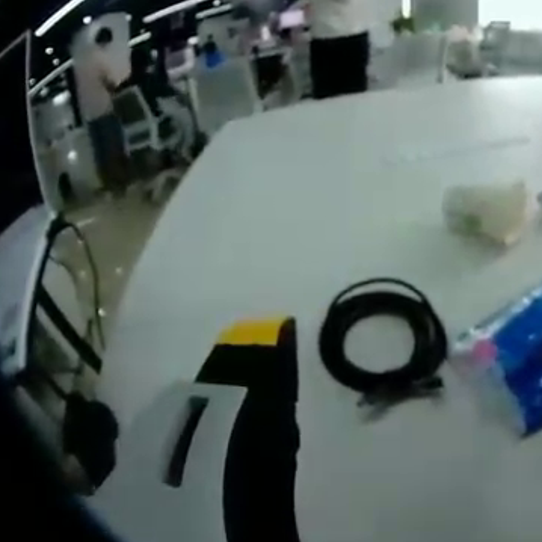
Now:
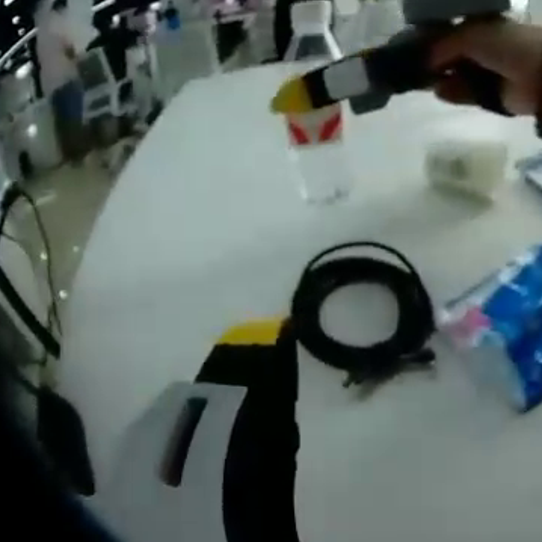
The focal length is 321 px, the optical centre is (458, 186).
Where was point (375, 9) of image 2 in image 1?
[411, 41]
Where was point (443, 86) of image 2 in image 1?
moved
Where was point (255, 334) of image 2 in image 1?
on the gripper
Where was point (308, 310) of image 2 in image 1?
[332, 338]
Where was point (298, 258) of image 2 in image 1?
[327, 291]
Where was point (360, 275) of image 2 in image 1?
[381, 308]
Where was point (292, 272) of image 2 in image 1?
[321, 303]
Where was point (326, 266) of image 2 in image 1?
[352, 300]
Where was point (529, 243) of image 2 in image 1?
out of view
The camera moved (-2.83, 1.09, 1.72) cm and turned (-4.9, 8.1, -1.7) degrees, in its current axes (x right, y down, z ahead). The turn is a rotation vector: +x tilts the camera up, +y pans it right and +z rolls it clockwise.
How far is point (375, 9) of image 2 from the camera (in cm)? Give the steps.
Match in image 1: (411, 41)
Lens distortion: too large to triangulate
Estimated depth ≈ 184.5 cm
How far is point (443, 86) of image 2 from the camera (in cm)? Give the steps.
Match in image 1: it moved, so can't triangulate
Estimated depth ≈ 21.7 cm
